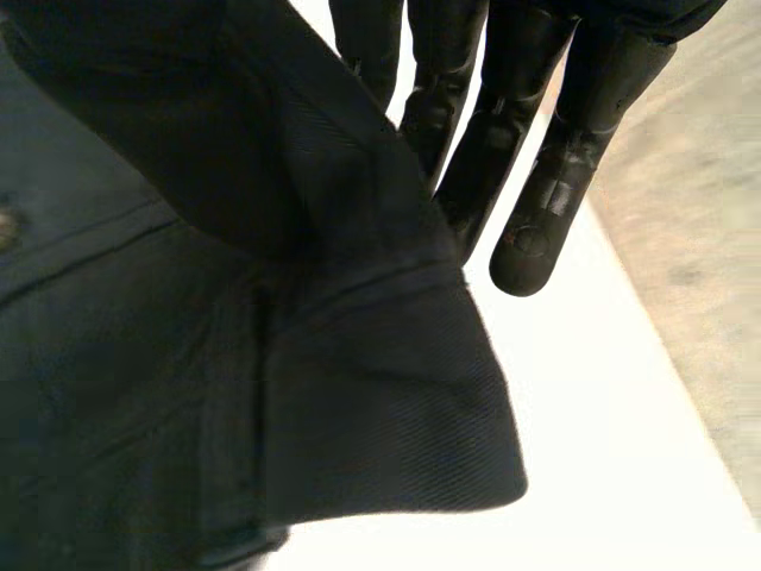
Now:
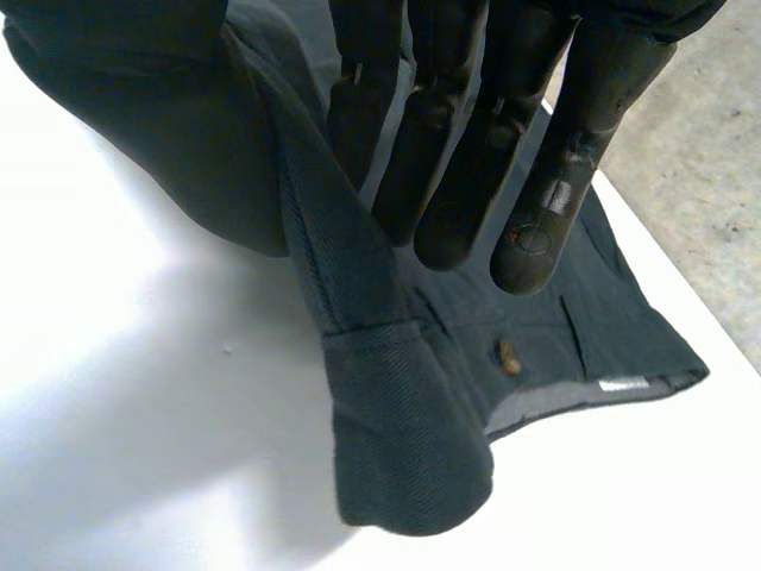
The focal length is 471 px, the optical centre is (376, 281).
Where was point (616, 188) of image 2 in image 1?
[594, 214]
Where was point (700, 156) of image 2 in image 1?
[672, 198]
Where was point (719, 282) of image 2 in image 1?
[673, 321]
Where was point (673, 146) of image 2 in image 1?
[649, 184]
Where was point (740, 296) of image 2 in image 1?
[690, 337]
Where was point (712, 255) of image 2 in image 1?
[672, 294]
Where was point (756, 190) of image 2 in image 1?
[718, 239]
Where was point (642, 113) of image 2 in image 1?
[626, 147]
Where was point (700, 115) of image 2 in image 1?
[678, 158]
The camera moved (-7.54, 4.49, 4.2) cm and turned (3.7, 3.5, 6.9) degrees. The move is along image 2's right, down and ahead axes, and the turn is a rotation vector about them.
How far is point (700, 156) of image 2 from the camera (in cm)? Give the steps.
Same point in image 1: (672, 198)
Lens distortion: small
Corrected for the turn = (672, 198) rotated by (-3.7, -3.5, -6.9) degrees = (621, 200)
Shift in x = 621 − 700 = -79 px
Pixels from centre = 621 − 376 = 245 px
Depth = (focal length × move right − pixels from centre × move ahead) / shift = (471 × (-7.54) − 245 × 4.2) / (-79) = (-3551.34 − 1029) / (-79) = -4580.34 / (-79) = 58.0 cm
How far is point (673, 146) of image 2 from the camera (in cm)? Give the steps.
Same point in image 1: (649, 184)
Lens distortion: small
Corrected for the turn = (649, 184) rotated by (-3.7, -3.5, -6.9) degrees = (598, 189)
Shift in x = 598 − 673 = -75 px
Pixels from centre = 598 − 376 = 222 px
Depth = (focal length × move right − pixels from centre × move ahead) / shift = (471 × (-7.54) − 222 × 4.2) / (-75) = (-3551.34 − 932.4) / (-75) = -4483.74 / (-75) = 59.8 cm
